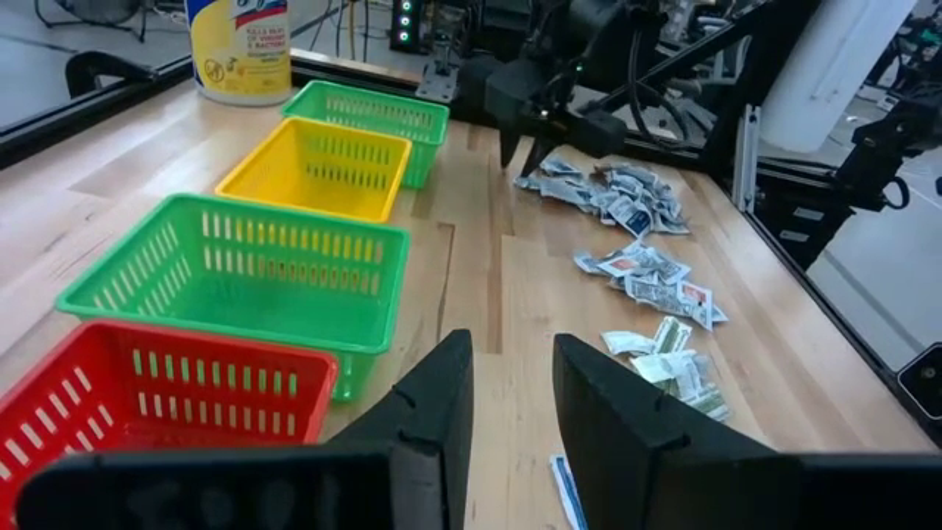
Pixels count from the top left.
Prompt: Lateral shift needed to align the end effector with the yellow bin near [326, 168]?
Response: It comes to 15.1 cm left.

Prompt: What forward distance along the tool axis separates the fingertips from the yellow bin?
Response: 35.3 cm forward.

